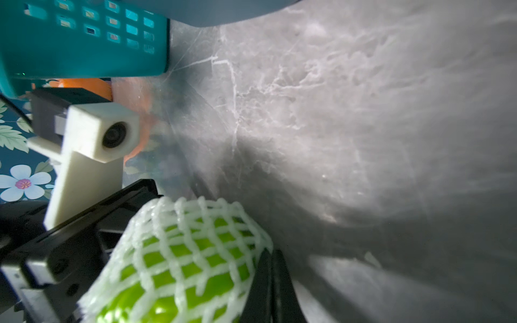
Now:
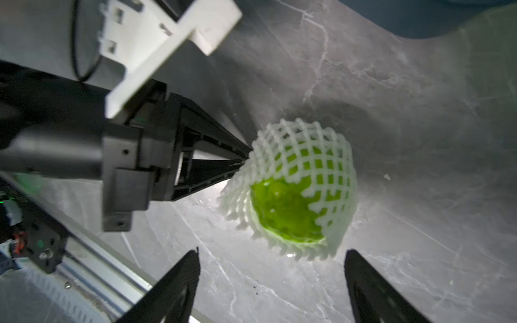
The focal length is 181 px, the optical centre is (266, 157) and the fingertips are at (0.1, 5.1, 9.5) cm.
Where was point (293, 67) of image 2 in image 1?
[218, 118]
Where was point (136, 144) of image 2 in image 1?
[19, 269]
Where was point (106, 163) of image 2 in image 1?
[13, 285]
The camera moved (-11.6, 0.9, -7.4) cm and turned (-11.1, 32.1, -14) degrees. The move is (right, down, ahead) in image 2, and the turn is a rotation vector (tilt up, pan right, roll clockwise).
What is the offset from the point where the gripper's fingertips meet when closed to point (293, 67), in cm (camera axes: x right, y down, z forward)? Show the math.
Same point in image 1: (218, 118)
Lens distortion: small
Without the rotation = (218, 118) rotated by (11.1, -32.1, 14) degrees = (86, 20)
Disparity in x = 86 - 293 = -207 px
Pixels from centre = 86 - 266 = -180 px
Depth = (focal length * move right - pixels from centre * move ahead) / disparity = (181 * (-11.6) - (-180) * (-7.4)) / (-207) = (-2099.6 - 1332) / (-207) = -3431.6 / (-207) = 16.6 cm
Right of the camera ≈ 2.4 cm
Down from the camera ≈ -7.7 cm
From the fingertips = (right, down, depth) - fingertips = (2.4, -7.7, 16.6) - (0.1, 5.1, 9.5) = (2.3, -12.8, 7.1) cm
Would the fingertips close on that exact spot? no
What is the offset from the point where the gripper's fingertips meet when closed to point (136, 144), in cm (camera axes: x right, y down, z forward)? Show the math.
Same point in image 1: (19, 269)
Lens distortion: small
Without the rotation = (19, 269) rotated by (11.1, -32.1, 14) degrees = (-1803, 276)
Disparity in x = -1803 - 136 = -1939 px
Pixels from centre = -1803 - 266 = -2069 px
Depth = (focal length * move right - pixels from centre * move ahead) / disparity = (181 * (-11.6) - (-2069) * (-7.4)) / (-1939) = (-2099.6 - 15310.6) / (-1939) = -17410.2 / (-1939) = 9.0 cm
Right of the camera = (x - centre x) * depth / focal length = (136 - 266) * 9.0 / 181 = -6.5 cm
Down from the camera = (y - centre y) * depth / focal length = (144 - 157) * 9.0 / 181 = -0.6 cm
From the fingertips = (right, down, depth) - fingertips = (-6.5, -0.6, 9.0) - (0.1, 5.1, 9.5) = (-6.6, -5.7, -0.5) cm
Would the fingertips close on that exact spot? no
